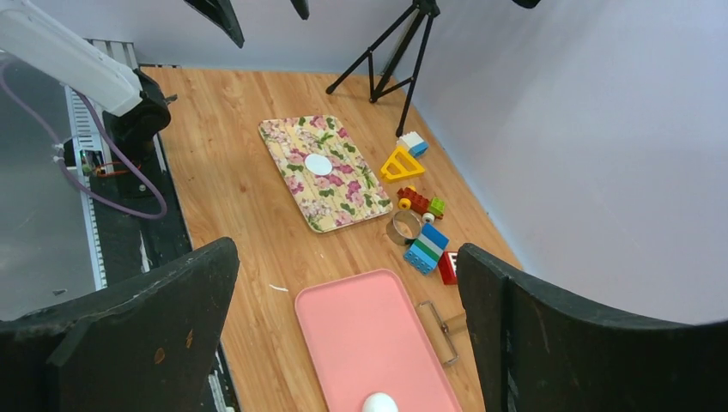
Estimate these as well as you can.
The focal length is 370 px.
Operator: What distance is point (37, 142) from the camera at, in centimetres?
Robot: about 59.5 cm
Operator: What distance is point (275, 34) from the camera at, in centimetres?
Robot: about 92.4 cm
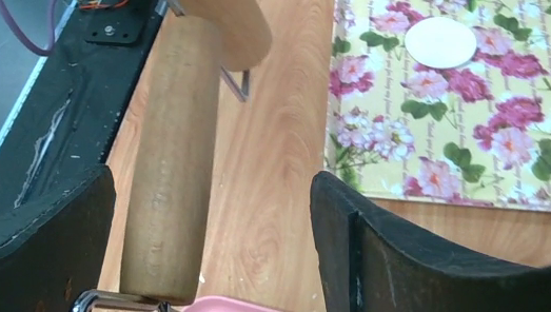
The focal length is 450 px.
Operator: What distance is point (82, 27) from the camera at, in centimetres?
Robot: about 50.4 cm
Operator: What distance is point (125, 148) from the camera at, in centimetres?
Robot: about 42.5 cm
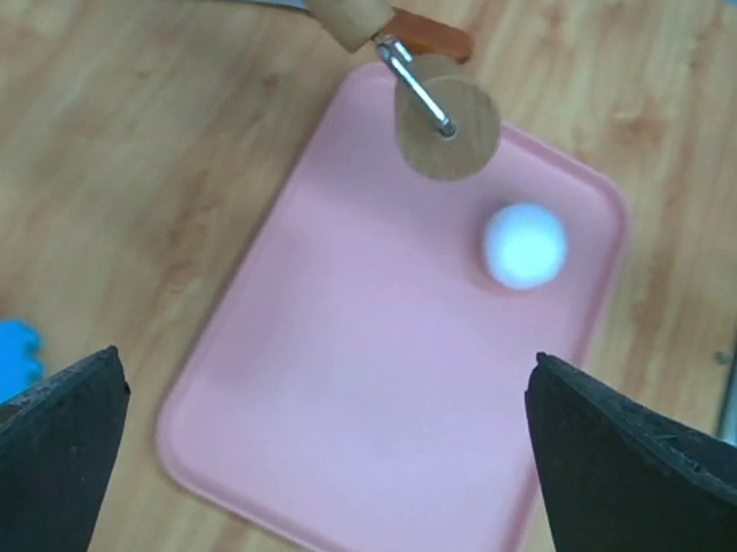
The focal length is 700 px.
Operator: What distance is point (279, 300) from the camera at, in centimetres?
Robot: about 42.6 cm
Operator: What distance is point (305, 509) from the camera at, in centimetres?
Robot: about 39.5 cm
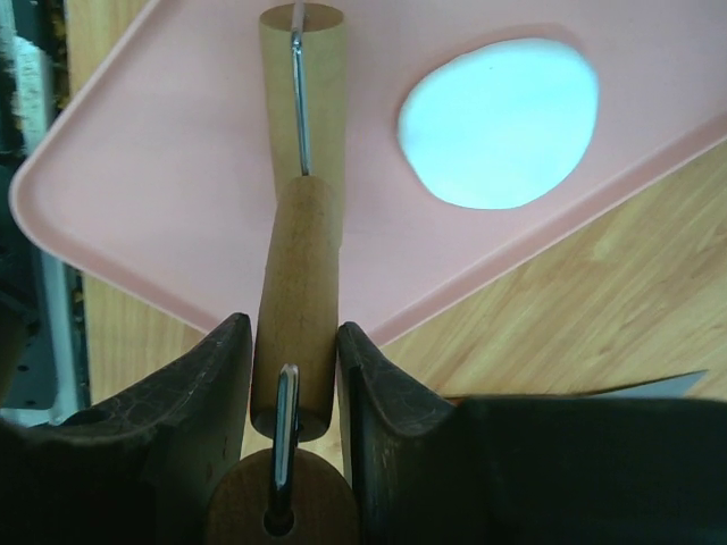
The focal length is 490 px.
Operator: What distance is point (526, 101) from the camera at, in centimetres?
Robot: about 20.8 cm
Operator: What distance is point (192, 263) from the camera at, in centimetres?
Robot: about 25.8 cm
